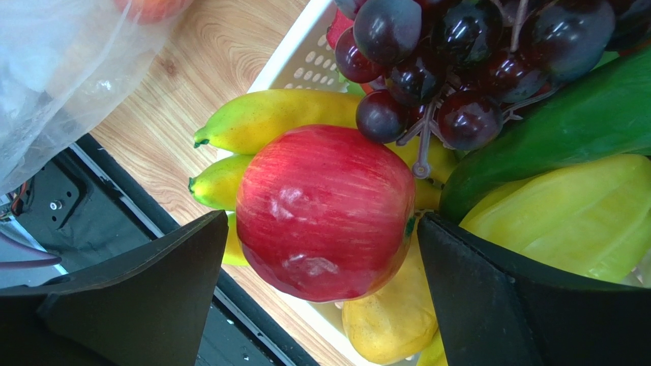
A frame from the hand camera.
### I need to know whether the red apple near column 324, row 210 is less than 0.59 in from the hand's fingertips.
no

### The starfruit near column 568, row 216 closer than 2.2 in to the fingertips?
no

